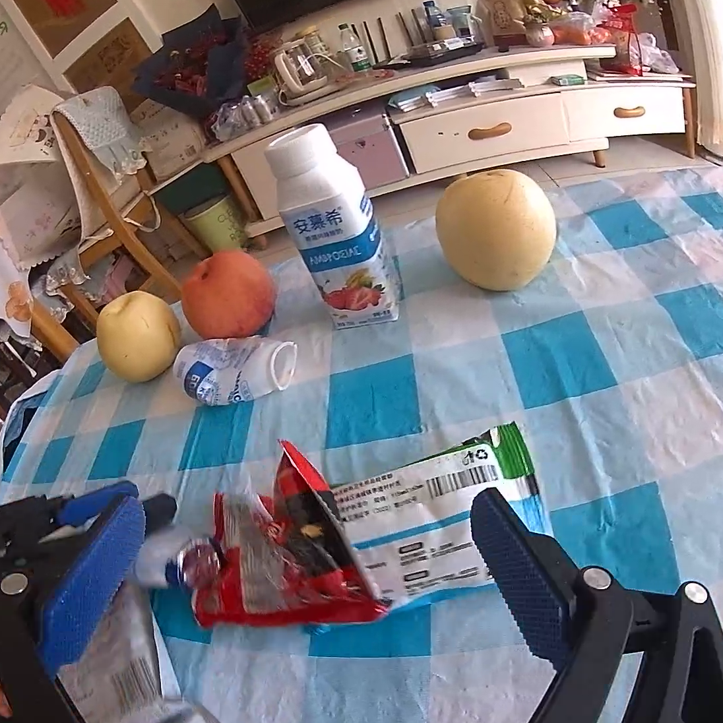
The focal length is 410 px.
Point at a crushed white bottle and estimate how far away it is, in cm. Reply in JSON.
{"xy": [236, 375], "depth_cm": 27.9}
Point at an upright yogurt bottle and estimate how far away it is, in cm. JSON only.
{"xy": [335, 236], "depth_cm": 23.1}
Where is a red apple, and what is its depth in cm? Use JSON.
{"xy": [229, 295], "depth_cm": 30.0}
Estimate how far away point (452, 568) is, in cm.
14.2
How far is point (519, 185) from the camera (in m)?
0.195
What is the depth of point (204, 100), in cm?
109.6
